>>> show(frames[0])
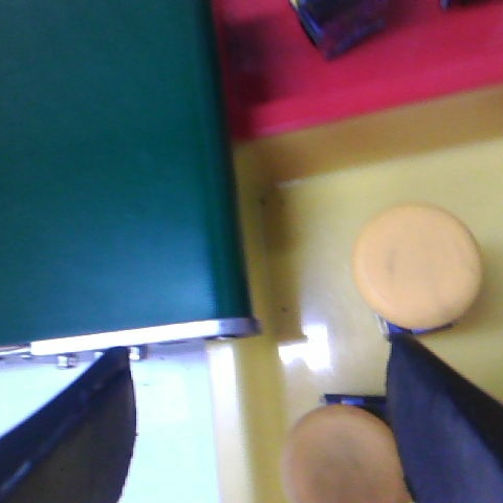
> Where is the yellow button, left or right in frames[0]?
Right
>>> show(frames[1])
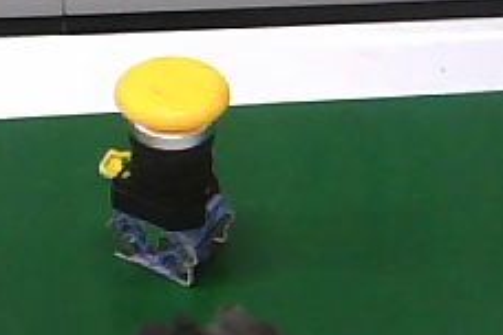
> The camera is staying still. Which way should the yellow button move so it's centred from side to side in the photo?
Right
